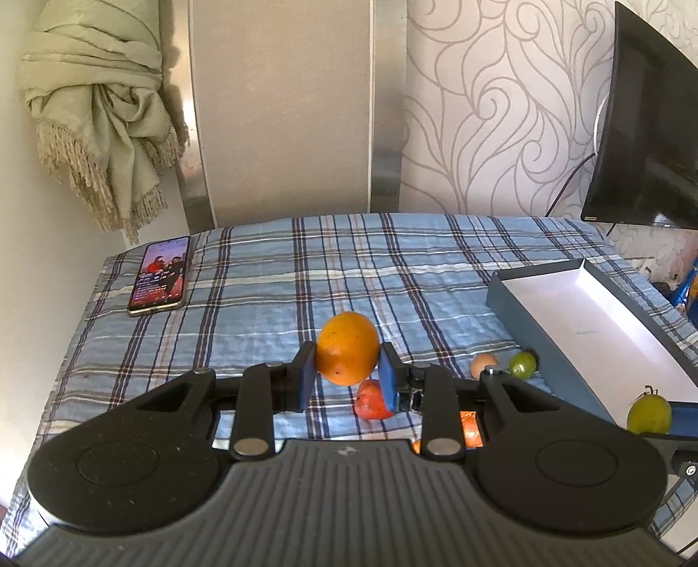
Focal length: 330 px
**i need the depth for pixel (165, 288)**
0.361 m

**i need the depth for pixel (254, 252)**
0.429 m

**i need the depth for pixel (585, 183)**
0.639 m

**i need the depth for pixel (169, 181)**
0.495 m

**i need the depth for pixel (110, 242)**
0.458 m

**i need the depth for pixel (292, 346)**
0.305 m

